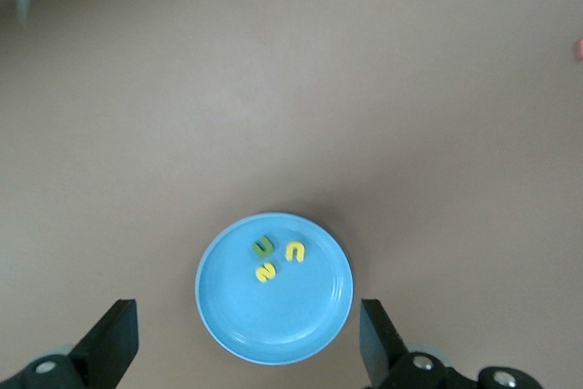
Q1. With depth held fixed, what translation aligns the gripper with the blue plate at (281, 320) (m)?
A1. right by 0.019 metres / down by 0.172 metres

